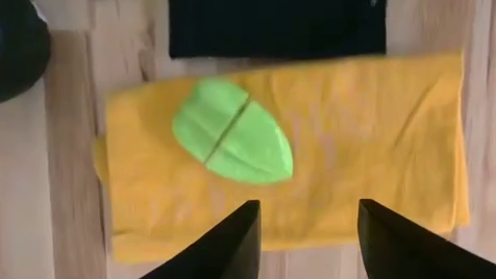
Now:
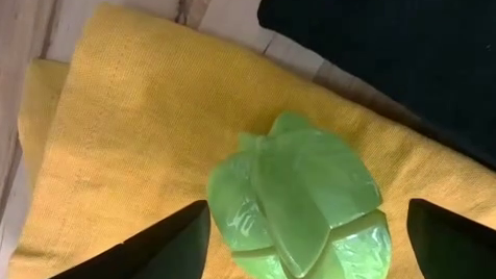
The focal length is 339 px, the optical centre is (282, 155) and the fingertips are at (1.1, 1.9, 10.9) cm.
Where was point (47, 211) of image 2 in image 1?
[121, 204]
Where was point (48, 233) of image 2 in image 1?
[126, 217]
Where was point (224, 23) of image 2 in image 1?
[166, 73]
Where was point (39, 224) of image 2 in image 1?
[119, 213]
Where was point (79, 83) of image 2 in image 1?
[112, 129]
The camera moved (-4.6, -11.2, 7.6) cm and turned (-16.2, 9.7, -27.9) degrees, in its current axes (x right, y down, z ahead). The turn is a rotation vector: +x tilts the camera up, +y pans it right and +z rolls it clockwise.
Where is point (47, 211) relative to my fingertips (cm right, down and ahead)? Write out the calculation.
Same point in image 1: (121, 204)
Lens distortion: small
Corrected for the turn = (121, 204) rotated by (16.2, -9.7, 27.9) degrees = (58, 3)
Shift in y = 3 − 211 = -208 px
Pixels from centre = 3 − 155 = -152 px
Depth = (focal length × move down − pixels from centre × move ahead) ÷ shift = (339 × (-11.2) − (-152) × 7.6) ÷ (-208) = (-3796.8 − (-1155.2)) ÷ (-208) = -2641.6 ÷ (-208) = 12.7 cm
Right of the camera = (x − centre x) × depth ÷ focal length = (47 − 282) × 12.7 ÷ 339 = -8.8 cm
Down from the camera = (y − centre y) × depth ÷ focal length = (211 − 155) × 12.7 ÷ 339 = 2.1 cm
From the fingertips = (right, down, depth) − fingertips = (-8.8, 2.1, 12.7) − (1.1, 1.9, 10.9) = (-9.9, 0.2, 1.8) cm
Is that point where the fingertips would close? no
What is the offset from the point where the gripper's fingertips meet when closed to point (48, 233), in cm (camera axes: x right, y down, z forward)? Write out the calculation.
Same point in image 1: (126, 217)
Lens distortion: small
Corrected for the turn = (126, 217) rotated by (16.2, -9.7, 27.9) degrees = (59, 20)
Shift in y = 20 − 233 = -213 px
Pixels from centre = 20 − 155 = -135 px
Depth = (focal length × move down − pixels from centre × move ahead) ÷ shift = (339 × (-11.2) − (-135) × 7.6) ÷ (-213) = (-3796.8 − (-1026)) ÷ (-213) = -2770.8 ÷ (-213) = 13.0 cm
Right of the camera ≈ -9.1 cm
Down from the camera ≈ 3.1 cm
From the fingertips = (right, down, depth) − fingertips = (-9.1, 3.1, 13.0) − (1.1, 1.9, 10.9) = (-10.2, 1.2, 2.1) cm
Is that point where the fingertips would close? no
